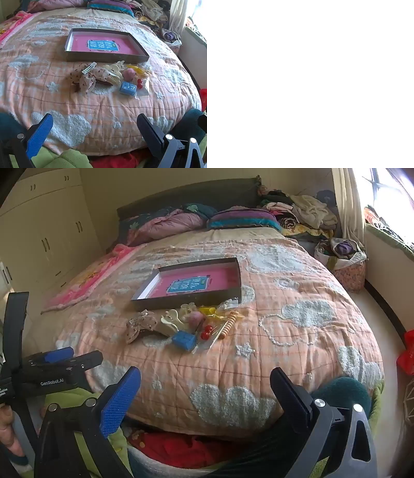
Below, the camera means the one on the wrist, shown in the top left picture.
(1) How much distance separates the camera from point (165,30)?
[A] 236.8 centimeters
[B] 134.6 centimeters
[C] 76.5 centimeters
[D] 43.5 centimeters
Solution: [B]
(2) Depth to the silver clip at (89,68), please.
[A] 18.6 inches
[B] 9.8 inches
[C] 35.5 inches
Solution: [B]
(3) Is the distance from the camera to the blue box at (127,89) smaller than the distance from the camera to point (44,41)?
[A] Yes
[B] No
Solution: [A]
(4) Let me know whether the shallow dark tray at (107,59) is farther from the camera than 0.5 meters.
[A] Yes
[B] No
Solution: [B]
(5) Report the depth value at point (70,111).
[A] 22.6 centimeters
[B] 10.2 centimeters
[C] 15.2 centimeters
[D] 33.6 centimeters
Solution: [A]
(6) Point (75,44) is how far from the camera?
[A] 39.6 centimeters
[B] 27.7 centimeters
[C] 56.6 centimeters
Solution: [A]
